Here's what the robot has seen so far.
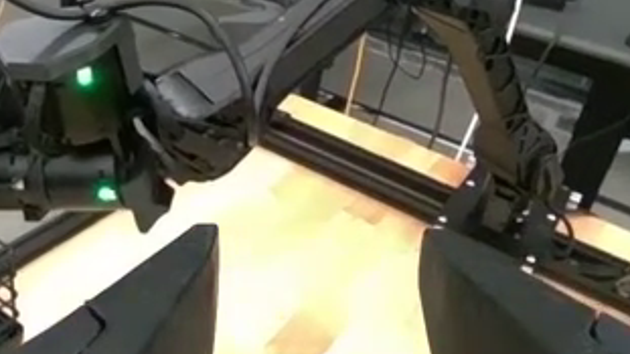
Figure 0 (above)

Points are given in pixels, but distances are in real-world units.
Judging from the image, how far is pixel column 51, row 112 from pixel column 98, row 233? 14.1 inches
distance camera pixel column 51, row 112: 14.1 inches
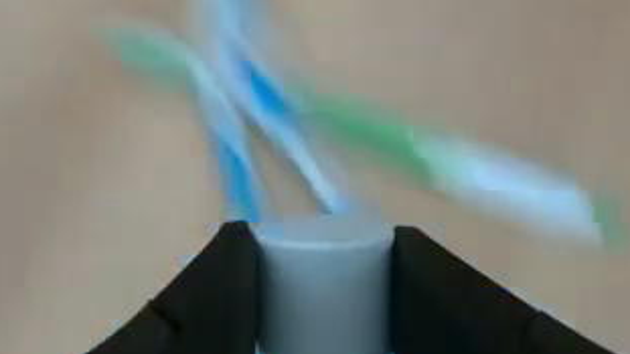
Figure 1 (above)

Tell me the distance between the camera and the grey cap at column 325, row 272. 3.8 inches
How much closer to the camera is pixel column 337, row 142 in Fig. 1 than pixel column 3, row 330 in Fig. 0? 12.2 inches
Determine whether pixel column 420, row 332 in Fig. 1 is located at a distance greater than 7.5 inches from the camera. no
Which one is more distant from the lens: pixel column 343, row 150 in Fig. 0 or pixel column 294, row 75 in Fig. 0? pixel column 343, row 150 in Fig. 0
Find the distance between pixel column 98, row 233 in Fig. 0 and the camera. 27.3 inches
